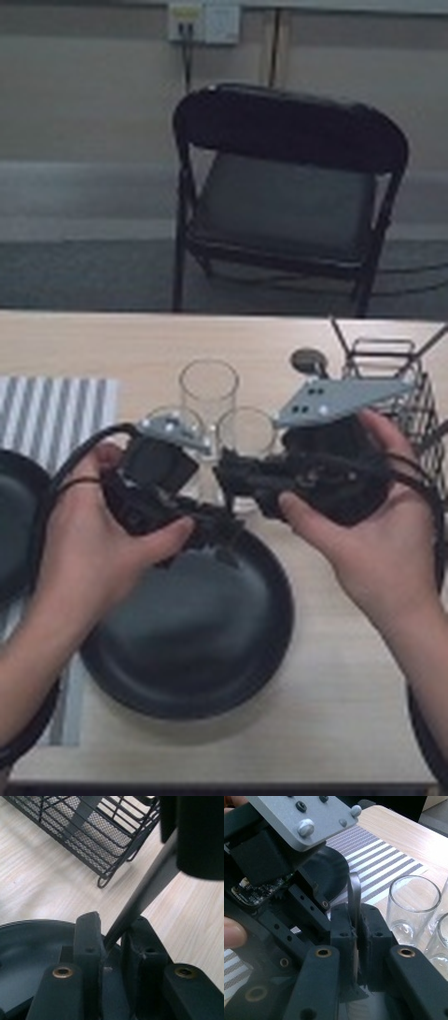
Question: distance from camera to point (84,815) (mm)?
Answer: roughly 261 mm

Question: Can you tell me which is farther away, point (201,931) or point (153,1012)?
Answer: point (201,931)

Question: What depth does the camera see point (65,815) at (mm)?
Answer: roughly 260 mm

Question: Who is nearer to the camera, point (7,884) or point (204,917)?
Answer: point (7,884)

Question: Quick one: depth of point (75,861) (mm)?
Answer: roughly 307 mm

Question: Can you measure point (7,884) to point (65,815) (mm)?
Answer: roughly 94 mm

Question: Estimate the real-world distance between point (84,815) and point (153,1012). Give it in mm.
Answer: roughly 225 mm

